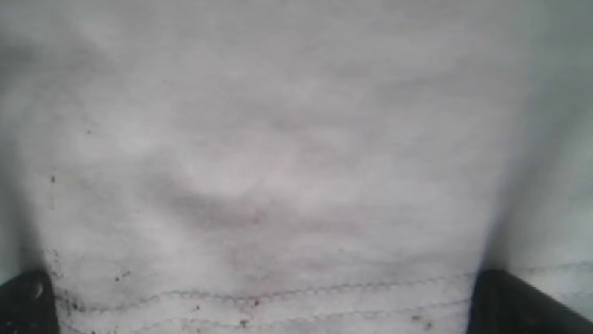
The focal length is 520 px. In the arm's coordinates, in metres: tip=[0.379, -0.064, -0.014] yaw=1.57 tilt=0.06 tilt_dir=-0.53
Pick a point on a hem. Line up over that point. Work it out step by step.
Hem: pixel (263, 313)
Spot straight below the gripper: (268, 305)
Offset right in the image: about -0.001 m
Offset up in the image: about -0.002 m
Image right, in the arm's axes = (cos(yaw), sin(yaw)) = (cos(1.57), sin(1.57)) = (0.001, 1.000)
Image up, in the arm's axes = (-sin(yaw), cos(yaw)) = (-1.000, 0.001)
Move = offset right * image right + offset up * image up = -0.001 * (0.001, 1.000) + (-0.002) * (-1.000, 0.001) = (0.002, -0.001) m
New position = tip + move = (0.379, -0.064) + (0.002, -0.001) = (0.381, -0.065) m
Distance to move = sqrt(0.002^2 + (-0.001)^2) = 0.002 m
Lined up before moving (within 0.02 m)? 0.002 < 0.02, so yes
